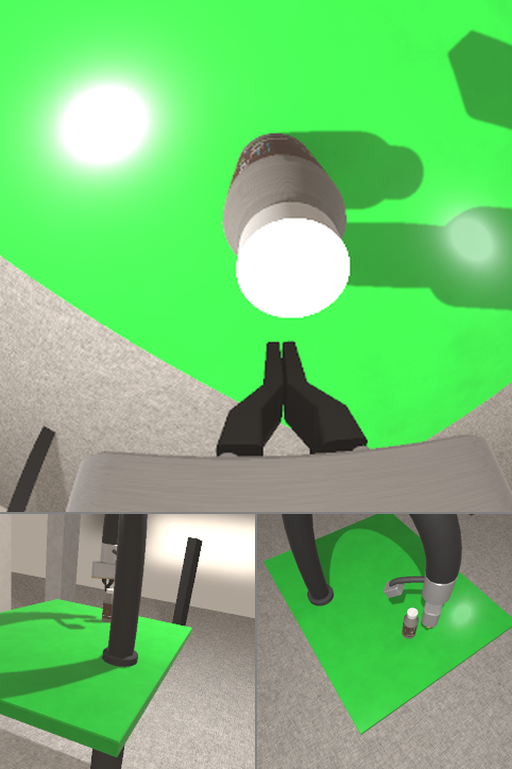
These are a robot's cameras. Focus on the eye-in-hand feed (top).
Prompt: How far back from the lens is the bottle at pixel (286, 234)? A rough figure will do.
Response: around 3 inches

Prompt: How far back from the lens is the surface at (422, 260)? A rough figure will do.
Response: around 9 inches

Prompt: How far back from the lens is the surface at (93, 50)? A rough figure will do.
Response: around 6 inches

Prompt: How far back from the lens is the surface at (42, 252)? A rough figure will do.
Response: around 9 inches

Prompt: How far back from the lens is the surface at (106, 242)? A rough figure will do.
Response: around 8 inches

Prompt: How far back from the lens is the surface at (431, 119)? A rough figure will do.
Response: around 7 inches

